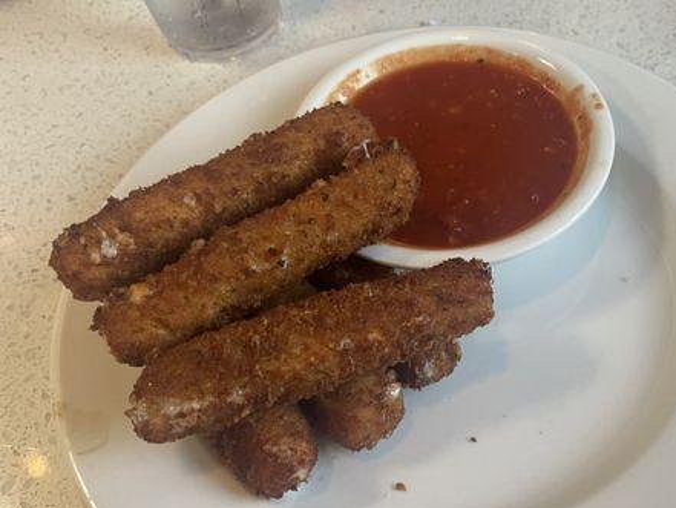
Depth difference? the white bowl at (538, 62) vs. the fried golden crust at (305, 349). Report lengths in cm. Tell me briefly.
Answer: Estimated 7.9 centimeters.
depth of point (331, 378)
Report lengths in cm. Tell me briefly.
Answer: Roughly 36.4 centimeters.
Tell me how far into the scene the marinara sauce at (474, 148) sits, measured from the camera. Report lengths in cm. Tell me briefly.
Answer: The camera is 42.6 centimeters from the marinara sauce at (474, 148).
